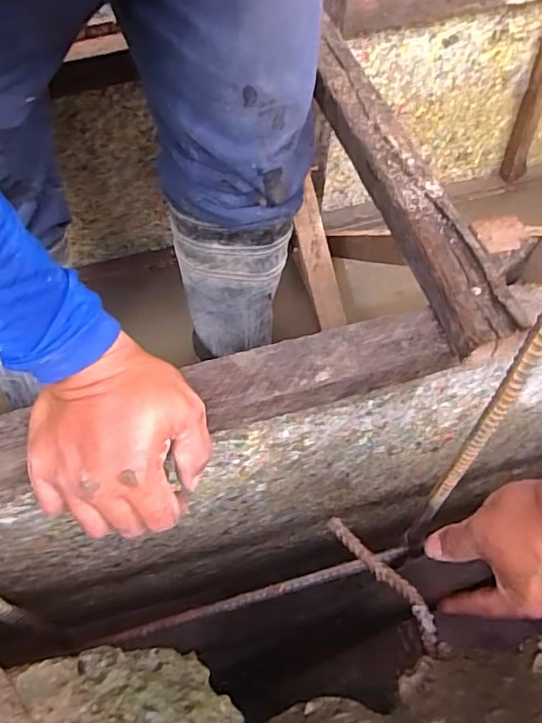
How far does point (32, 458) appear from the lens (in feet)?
1.237

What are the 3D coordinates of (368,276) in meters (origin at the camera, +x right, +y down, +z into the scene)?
(0.258, -0.222, 1.441)

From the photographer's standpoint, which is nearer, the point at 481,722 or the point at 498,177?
the point at 481,722

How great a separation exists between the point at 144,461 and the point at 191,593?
0.451 m

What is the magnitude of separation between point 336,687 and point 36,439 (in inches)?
19.10

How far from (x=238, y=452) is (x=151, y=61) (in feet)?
1.202

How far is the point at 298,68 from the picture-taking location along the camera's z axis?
20.42 inches

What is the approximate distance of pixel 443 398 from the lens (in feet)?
1.585

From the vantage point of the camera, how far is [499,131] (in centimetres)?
103.2

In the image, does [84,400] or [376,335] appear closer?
[84,400]

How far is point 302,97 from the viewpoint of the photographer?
542 millimetres

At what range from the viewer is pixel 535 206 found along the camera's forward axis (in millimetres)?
1108

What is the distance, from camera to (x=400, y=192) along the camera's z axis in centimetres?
47.2

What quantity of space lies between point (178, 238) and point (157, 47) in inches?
9.97

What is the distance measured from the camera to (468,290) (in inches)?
15.97

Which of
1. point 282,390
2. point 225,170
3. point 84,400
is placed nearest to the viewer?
point 84,400

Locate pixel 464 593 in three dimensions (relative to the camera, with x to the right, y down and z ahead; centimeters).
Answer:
(14.6, 17.4, 41.3)

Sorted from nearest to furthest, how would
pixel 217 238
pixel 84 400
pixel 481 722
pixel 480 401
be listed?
pixel 481 722 < pixel 84 400 < pixel 480 401 < pixel 217 238

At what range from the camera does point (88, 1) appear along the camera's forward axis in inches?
17.47

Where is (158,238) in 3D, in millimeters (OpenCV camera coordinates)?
(-208, -230, 1054)

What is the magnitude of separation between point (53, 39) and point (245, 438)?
0.362 meters

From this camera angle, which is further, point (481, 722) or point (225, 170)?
point (225, 170)

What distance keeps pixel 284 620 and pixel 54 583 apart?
10.15 inches
